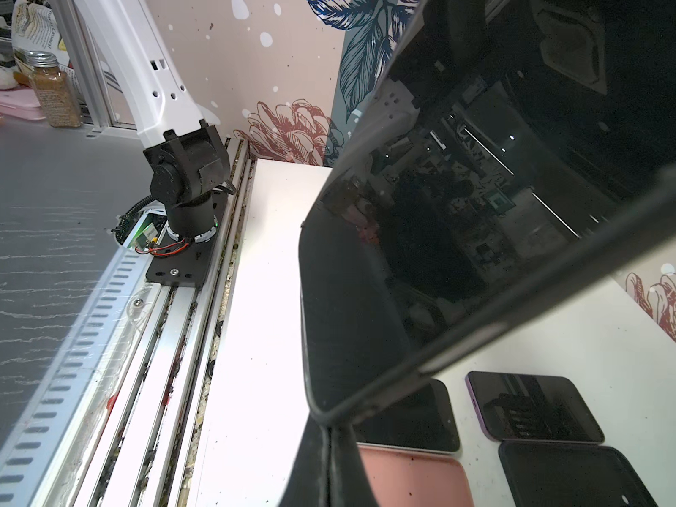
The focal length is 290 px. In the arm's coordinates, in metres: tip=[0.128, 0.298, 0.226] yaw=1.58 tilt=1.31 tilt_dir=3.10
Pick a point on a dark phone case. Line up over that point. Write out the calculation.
Dark phone case: at (589, 483)
Where the gripper would land: below the image
Gap right in the image ≈ 0.315 m
Gap up in the image ≈ 0.027 m
Image right, in the arm's axes = (cos(yaw), sin(yaw)) = (cos(1.58), sin(1.58)) = (-0.009, 1.000)
Image up, in the arm's axes = (-sin(yaw), cos(yaw)) = (-1.000, -0.009)
Move = gap right × image right + gap up × image up = 0.315 × (-0.009, 1.000) + 0.027 × (-1.000, -0.009) = (-0.030, 0.315) m
Target = tip + move = (0.128, 0.298) + (-0.030, 0.315) = (0.098, 0.613) m
Length of the move = √((-0.030)² + 0.315²) = 0.316 m
Already lined up (within 0.02 m)? 0.316 ≥ 0.02, so no
